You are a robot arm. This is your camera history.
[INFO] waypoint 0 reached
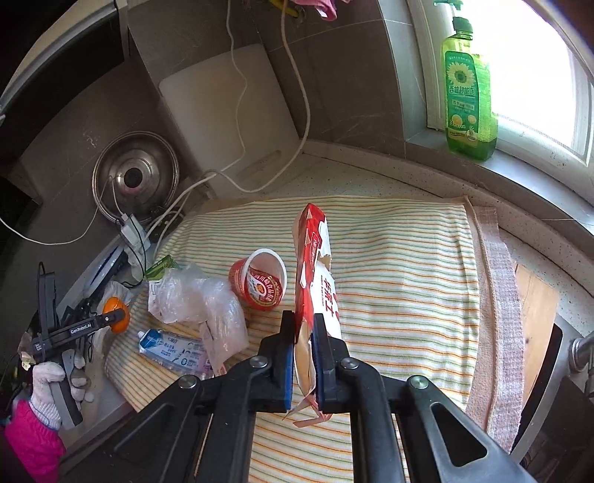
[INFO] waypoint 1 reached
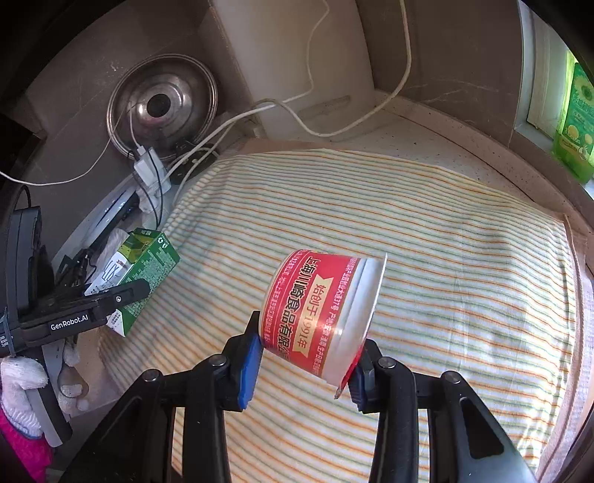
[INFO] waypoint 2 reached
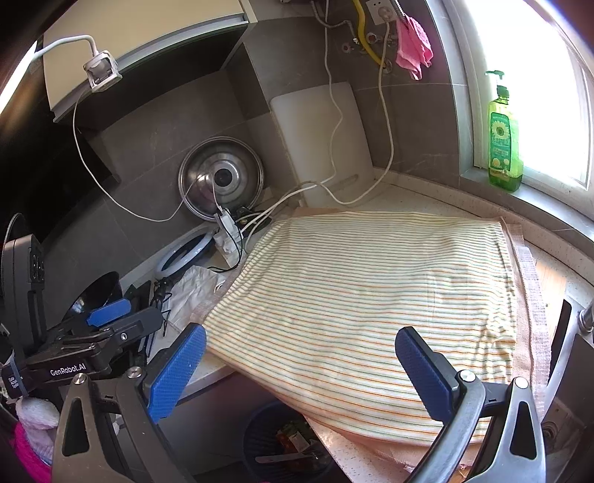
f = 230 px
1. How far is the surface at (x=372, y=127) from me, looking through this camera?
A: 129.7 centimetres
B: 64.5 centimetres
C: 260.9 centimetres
B
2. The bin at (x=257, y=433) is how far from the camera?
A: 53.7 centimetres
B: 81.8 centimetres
A
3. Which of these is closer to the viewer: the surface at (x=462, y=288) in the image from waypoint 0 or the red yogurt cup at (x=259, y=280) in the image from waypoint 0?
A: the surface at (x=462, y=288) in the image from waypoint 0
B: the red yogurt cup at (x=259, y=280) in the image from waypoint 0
A
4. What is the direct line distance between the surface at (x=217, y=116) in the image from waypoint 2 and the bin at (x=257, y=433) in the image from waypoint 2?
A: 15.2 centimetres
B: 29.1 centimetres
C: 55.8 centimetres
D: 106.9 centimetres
D
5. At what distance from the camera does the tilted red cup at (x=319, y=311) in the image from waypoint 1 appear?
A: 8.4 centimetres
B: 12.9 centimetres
A
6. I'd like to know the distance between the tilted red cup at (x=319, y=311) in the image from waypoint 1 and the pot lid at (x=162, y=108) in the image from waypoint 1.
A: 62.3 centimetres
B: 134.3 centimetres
A
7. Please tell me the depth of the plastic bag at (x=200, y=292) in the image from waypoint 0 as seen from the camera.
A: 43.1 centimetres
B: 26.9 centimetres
B
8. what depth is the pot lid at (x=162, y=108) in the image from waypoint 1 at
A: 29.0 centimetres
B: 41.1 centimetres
B
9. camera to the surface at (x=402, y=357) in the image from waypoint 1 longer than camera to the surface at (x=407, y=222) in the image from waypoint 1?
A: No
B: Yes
A
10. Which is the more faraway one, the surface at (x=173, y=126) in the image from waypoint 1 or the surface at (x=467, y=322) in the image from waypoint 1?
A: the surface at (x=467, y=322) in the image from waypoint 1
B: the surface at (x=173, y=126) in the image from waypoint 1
B
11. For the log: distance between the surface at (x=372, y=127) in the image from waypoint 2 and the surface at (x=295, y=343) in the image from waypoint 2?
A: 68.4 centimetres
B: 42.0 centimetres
A
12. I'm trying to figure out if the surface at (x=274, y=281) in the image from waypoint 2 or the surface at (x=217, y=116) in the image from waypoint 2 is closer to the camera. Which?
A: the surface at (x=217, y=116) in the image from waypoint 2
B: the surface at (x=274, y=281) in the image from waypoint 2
B
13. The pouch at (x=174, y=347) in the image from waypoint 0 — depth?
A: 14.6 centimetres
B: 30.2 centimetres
B
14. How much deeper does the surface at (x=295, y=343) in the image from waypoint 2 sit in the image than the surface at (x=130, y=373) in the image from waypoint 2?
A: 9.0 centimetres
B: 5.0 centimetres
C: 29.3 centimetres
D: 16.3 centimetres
C
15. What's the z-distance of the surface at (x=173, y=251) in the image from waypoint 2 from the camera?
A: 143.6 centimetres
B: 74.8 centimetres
B
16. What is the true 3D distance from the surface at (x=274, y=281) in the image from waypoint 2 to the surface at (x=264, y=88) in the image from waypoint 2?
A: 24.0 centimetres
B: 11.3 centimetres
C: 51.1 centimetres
C
